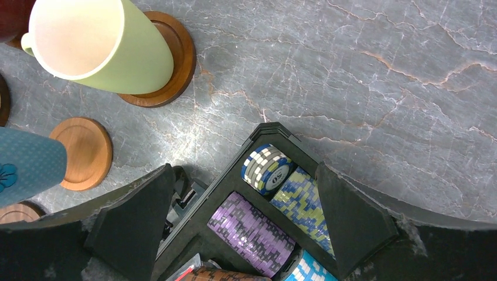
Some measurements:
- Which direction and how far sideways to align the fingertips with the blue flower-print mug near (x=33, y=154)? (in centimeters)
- 18.4 cm left
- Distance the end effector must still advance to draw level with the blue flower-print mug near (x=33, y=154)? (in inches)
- 1.8 in
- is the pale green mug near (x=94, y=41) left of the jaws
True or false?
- true
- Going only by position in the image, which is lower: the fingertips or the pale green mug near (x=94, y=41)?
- the fingertips
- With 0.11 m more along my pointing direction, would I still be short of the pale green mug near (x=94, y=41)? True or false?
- true
